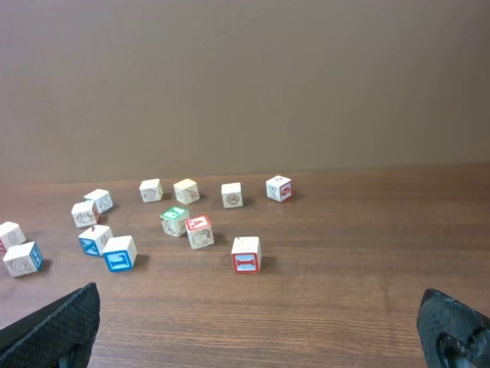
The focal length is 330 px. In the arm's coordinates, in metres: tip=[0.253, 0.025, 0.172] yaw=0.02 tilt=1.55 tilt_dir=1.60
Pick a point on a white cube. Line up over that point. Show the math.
White cube: at (22, 259)
Where the gripper would land: below the image
Error right in the image: about -0.320 m
Error up in the image: about 0.259 m
Image right, in the arm's axes = (cos(yaw), sin(yaw)) = (cos(0.02), sin(0.02)) = (1.000, 0.020)
Image up, in the arm's axes = (-sin(yaw), cos(yaw)) = (-0.020, 1.000)
Move = error right * image right + error up * image up = -0.320 * (1.000, 0.020) + 0.259 * (-0.020, 1.000) = (-0.325, 0.253) m
Goal = tip + move = (0.253, 0.025) + (-0.325, 0.253) = (-0.072, 0.278) m
Distance to move = sqrt((-0.325)^2 + 0.253^2) = 0.412 m
Lined up to begin with (within 0.02 m)? 0.412 >= 0.02, so no
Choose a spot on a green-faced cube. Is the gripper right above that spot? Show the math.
Green-faced cube: at (175, 216)
Where the gripper would land: below the image
Error right in the image: about -0.137 m
Error up in the image: about 0.325 m
Image right, in the arm's axes = (cos(yaw), sin(yaw)) = (cos(0.02), sin(0.02)) = (1.000, 0.020)
Image up, in the arm's axes = (-sin(yaw), cos(yaw)) = (-0.020, 1.000)
Move = error right * image right + error up * image up = -0.137 * (1.000, 0.020) + 0.325 * (-0.020, 1.000) = (-0.144, 0.322) m
Goal = tip + move = (0.253, 0.025) + (-0.144, 0.322) = (0.109, 0.347) m
Distance to move = sqrt((-0.144)^2 + 0.322^2) = 0.353 m
Lined up (within 0.02 m)? 0.353 >= 0.02, so no
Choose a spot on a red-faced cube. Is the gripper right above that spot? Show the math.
Red-faced cube: at (197, 225)
Where the gripper would land: below the image
Error right in the image: about -0.100 m
Error up in the image: about 0.297 m
Image right, in the arm's axes = (cos(yaw), sin(yaw)) = (cos(0.02), sin(0.02)) = (1.000, 0.020)
Image up, in the arm's axes = (-sin(yaw), cos(yaw)) = (-0.020, 1.000)
Move = error right * image right + error up * image up = -0.100 * (1.000, 0.020) + 0.297 * (-0.020, 1.000) = (-0.106, 0.295) m
Goal = tip + move = (0.253, 0.025) + (-0.106, 0.295) = (0.147, 0.320) m
Distance to move = sqrt((-0.106)^2 + 0.295^2) = 0.313 m
Lined up (within 0.02 m)? 0.313 >= 0.02, so no
